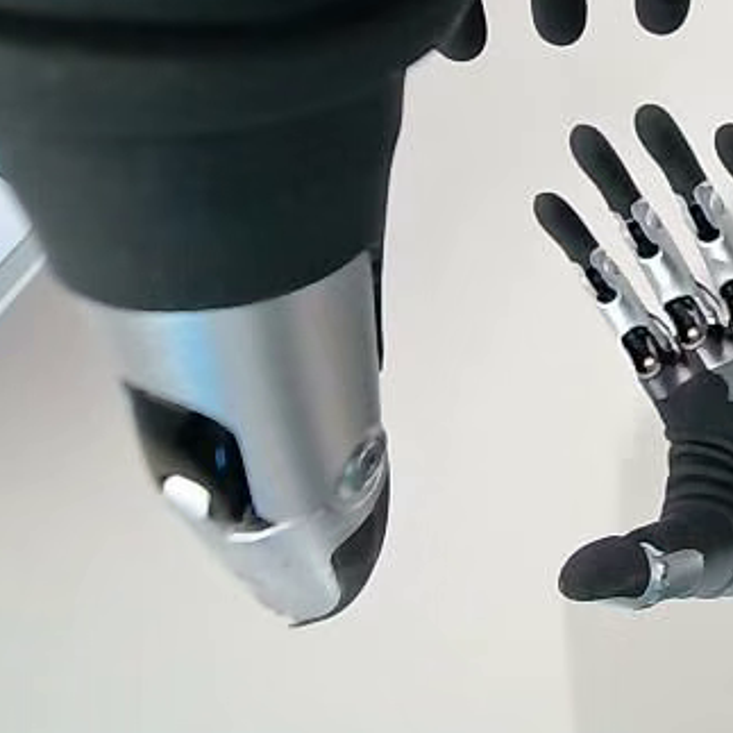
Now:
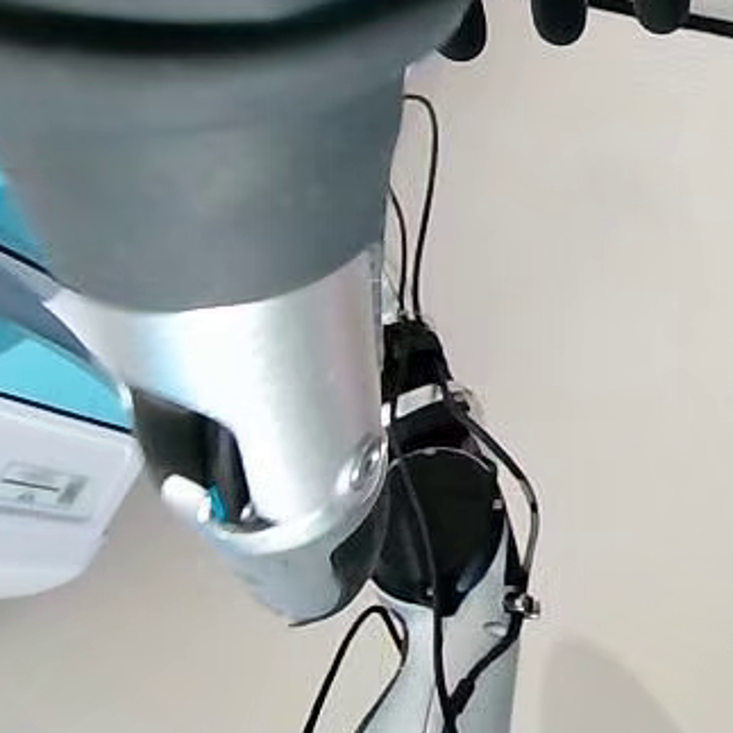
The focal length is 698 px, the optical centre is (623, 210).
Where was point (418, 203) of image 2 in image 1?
hidden
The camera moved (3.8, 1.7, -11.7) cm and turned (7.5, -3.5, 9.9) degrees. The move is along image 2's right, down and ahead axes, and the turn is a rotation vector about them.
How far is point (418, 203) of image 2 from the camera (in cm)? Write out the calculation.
Same point in image 1: hidden, so can't triangulate
Estimated depth ≈ 97.3 cm
